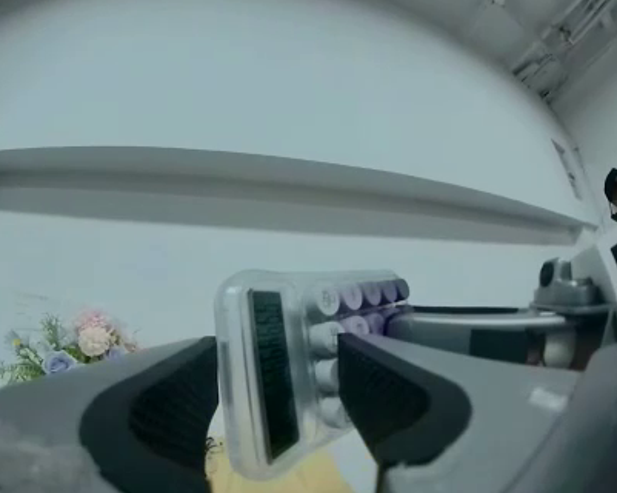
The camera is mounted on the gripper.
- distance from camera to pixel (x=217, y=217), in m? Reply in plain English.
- Measured from the camera, pixel (x=217, y=217) is 0.61 meters away.
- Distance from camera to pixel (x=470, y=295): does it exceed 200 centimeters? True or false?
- false
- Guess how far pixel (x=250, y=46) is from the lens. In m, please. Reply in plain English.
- The range from the camera to pixel (x=250, y=46) is 0.60 meters.
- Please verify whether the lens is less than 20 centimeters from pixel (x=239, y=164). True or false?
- false
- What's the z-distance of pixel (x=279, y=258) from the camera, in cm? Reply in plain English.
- Along the camera's viewing axis, pixel (x=279, y=258) is 65 centimeters out.
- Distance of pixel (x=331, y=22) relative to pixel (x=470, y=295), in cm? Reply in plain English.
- Pixel (x=470, y=295) and pixel (x=331, y=22) are 131 centimeters apart.
